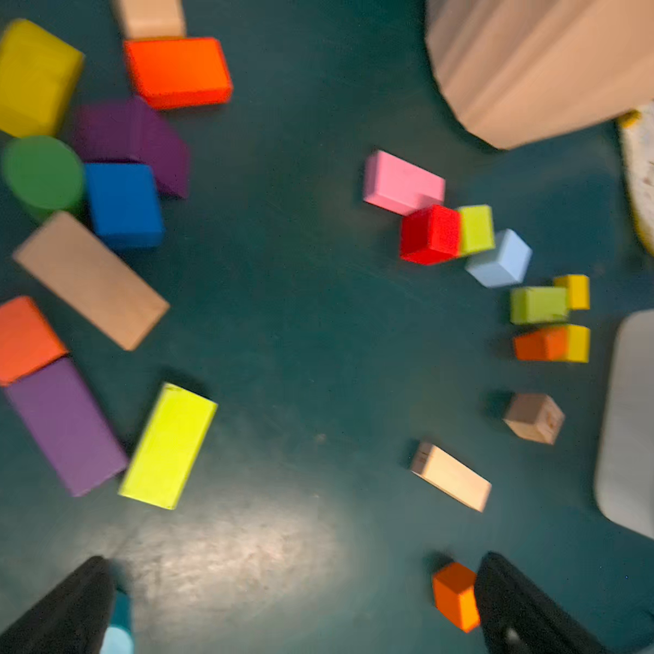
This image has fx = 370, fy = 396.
If the photo were rotated 90 degrees clockwise, which would be further left: the plain wooden block near (62, 253) or the purple brick near (51, 398)?
the purple brick
Does a band rising from the image's bottom edge touch the purple brick near (51, 398) before it touches the plain wooden block near (62, 253)?
yes
